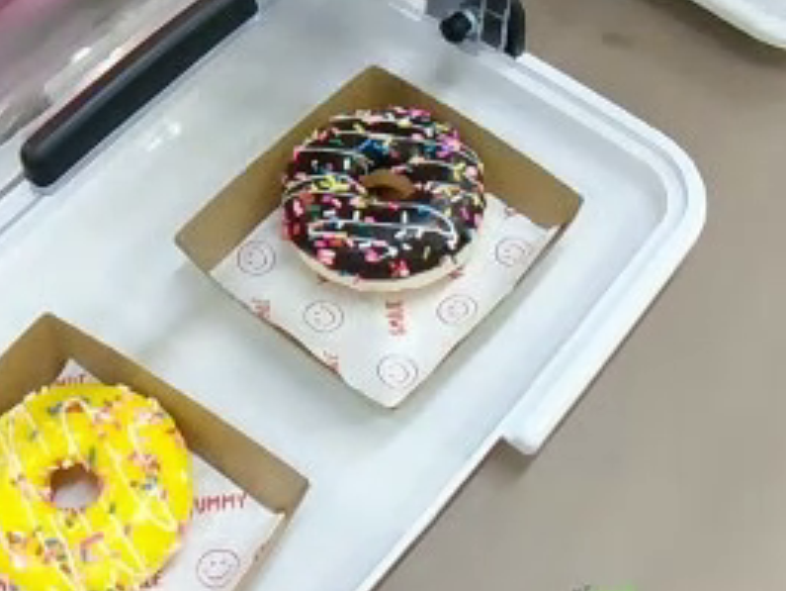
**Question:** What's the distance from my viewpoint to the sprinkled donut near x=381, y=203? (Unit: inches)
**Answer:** Close to 18.6 inches.

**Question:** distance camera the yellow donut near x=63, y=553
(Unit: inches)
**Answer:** The yellow donut near x=63, y=553 sits about 16.1 inches away.

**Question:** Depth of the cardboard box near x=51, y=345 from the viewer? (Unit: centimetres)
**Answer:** It's 46.2 centimetres away.

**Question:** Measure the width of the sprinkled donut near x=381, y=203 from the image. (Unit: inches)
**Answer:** Just about 3.6 inches.

